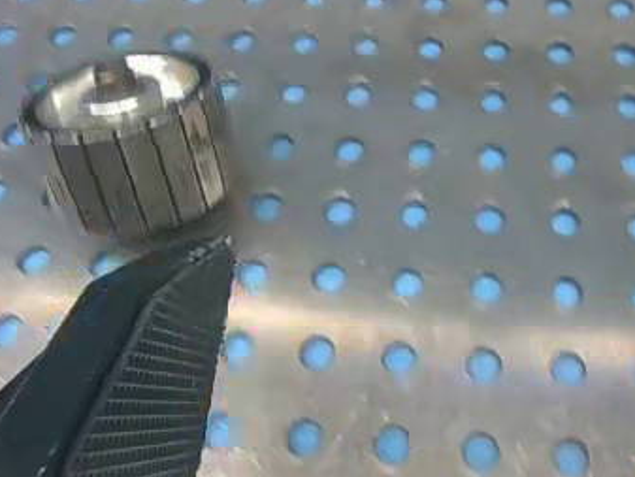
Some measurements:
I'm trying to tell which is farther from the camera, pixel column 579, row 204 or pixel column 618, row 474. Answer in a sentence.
The more distant is pixel column 579, row 204.

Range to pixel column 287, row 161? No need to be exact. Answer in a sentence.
It's roughly 0.20 meters from the lens.

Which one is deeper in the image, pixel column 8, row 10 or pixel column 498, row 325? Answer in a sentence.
Pixel column 8, row 10 lies farther out.

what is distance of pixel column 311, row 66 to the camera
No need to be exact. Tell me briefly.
Around 0.21 meters.

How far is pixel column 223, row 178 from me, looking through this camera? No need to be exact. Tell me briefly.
0.18 meters from the camera.

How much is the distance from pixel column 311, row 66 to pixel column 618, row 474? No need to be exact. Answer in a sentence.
That's roughly 0.13 meters.

